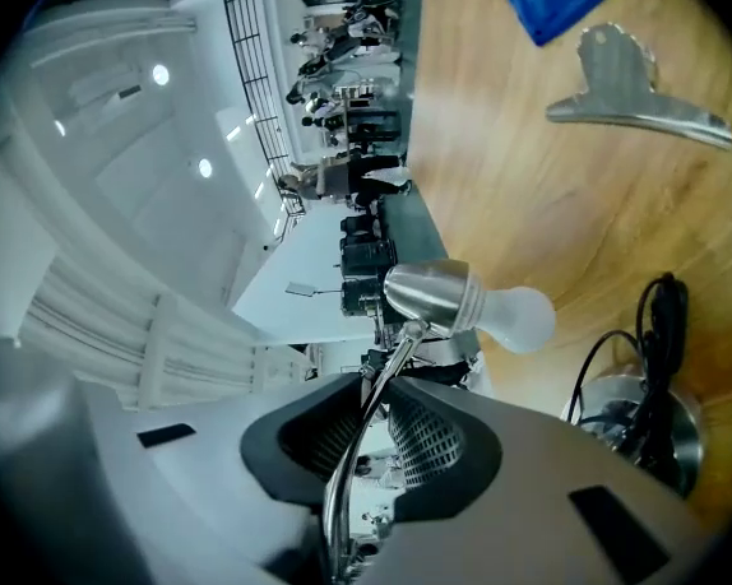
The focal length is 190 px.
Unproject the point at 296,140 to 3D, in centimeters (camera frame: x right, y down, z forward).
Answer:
(-180.2, -376.9, 395.1)

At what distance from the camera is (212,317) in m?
1.904

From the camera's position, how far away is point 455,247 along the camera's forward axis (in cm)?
41.1

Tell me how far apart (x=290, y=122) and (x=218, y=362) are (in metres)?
5.110

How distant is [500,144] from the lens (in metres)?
0.209

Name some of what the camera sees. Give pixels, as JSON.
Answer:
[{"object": "white bulb", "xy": [520, 320]}]

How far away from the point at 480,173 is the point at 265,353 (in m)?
3.631

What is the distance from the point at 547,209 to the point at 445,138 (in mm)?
321

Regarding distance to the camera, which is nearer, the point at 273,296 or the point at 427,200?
the point at 427,200

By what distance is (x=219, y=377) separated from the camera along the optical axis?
2.103 metres

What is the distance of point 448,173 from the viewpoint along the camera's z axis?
0.382 meters

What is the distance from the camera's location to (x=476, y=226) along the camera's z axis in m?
0.324

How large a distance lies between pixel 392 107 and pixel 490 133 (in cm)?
287.3

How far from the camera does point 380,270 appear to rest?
354.6 centimetres

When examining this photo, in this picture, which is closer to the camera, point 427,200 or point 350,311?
point 427,200

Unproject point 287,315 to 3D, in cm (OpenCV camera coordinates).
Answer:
(-130.6, 38.4, 310.7)

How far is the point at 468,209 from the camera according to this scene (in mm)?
338

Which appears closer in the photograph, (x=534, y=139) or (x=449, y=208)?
(x=534, y=139)
